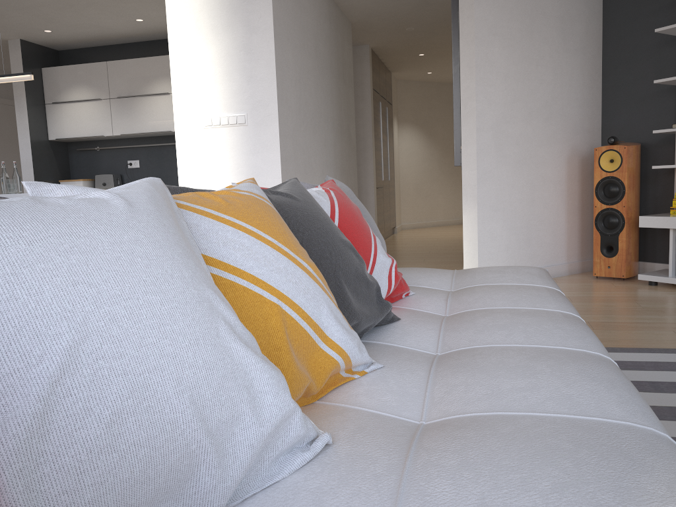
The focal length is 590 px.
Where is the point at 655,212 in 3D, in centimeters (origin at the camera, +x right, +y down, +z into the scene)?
(247, -32, 455)

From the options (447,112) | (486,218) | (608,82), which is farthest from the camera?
(447,112)

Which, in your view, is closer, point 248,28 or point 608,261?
point 248,28

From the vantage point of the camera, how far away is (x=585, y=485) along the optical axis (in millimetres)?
710

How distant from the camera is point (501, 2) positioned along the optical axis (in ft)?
13.7

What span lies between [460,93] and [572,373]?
137 inches

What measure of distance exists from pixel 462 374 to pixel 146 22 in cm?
575

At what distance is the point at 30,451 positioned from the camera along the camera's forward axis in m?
0.51

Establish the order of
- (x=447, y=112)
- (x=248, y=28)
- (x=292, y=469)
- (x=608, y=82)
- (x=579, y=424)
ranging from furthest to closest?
(x=447, y=112) > (x=608, y=82) > (x=248, y=28) > (x=579, y=424) > (x=292, y=469)

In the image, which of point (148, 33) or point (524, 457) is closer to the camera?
point (524, 457)

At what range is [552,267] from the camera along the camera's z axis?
4667 mm

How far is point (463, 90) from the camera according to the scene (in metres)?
4.21

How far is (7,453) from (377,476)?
441mm

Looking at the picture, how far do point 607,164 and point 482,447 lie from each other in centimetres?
413

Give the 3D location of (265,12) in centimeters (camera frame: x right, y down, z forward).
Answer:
(-47, -155, 377)

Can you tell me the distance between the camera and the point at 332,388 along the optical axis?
43.1 inches

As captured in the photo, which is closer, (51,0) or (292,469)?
(292,469)

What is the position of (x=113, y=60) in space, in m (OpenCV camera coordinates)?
(-2.56, -2.20, 6.67)

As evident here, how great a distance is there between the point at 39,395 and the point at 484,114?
13.2 ft

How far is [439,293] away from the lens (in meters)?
2.03

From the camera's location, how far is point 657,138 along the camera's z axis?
177 inches

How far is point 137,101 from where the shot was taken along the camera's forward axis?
631 cm

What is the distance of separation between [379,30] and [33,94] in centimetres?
388
